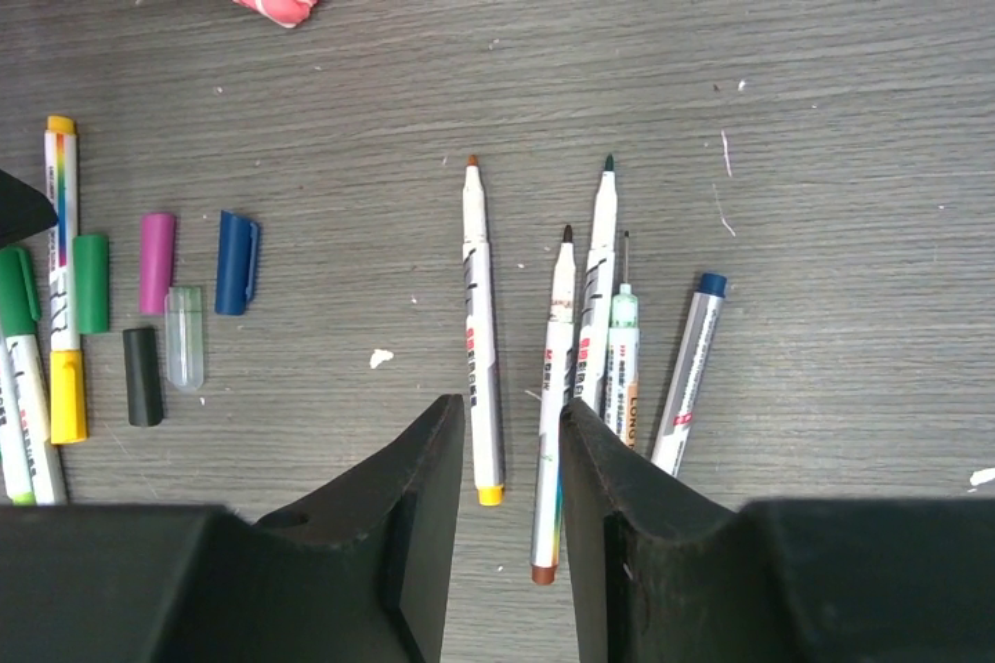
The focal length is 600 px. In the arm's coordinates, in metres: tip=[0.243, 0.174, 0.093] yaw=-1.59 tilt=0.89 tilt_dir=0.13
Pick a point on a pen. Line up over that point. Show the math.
Pen: at (561, 323)
Going straight down, the gripper lands at: (549, 386)
Error right in the picture ≈ 0.006 m
Error up in the picture ≈ 0.024 m
Picture right, in the arm's axes = (cos(yaw), sin(yaw)) = (cos(-1.59), sin(-1.59)) = (-0.019, -1.000)
Picture up, in the arm's axes = (-sin(yaw), cos(yaw)) = (1.000, -0.019)
Move = error right · picture right + error up · picture up = 0.006 · (-0.019, -1.000) + 0.024 · (1.000, -0.019) = (0.024, -0.006) m
Goal = tip + move = (0.243, 0.174) + (0.024, -0.006) = (0.267, 0.168) m
Distance to move = √(0.024² + (-0.006)²) = 0.025 m
Lined up before the move (within 0.02 m)? 0.025 ≥ 0.02, so no
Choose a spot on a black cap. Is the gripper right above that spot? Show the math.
Black cap: at (141, 362)
Going straight down, the gripper lands at: (549, 386)
Error right in the picture ≈ -0.170 m
Error up in the picture ≈ 0.009 m
Picture right, in the arm's axes = (cos(yaw), sin(yaw)) = (cos(-1.59), sin(-1.59)) = (-0.019, -1.000)
Picture up, in the arm's axes = (-sin(yaw), cos(yaw)) = (1.000, -0.019)
Move = error right · picture right + error up · picture up = -0.170 · (-0.019, -1.000) + 0.009 · (1.000, -0.019) = (0.012, 0.170) m
Goal = tip + move = (0.243, 0.174) + (0.012, 0.170) = (0.255, 0.344) m
Distance to move = √(0.012² + 0.170²) = 0.170 m
Lined up (within 0.02 m)? 0.170 ≥ 0.02, so no
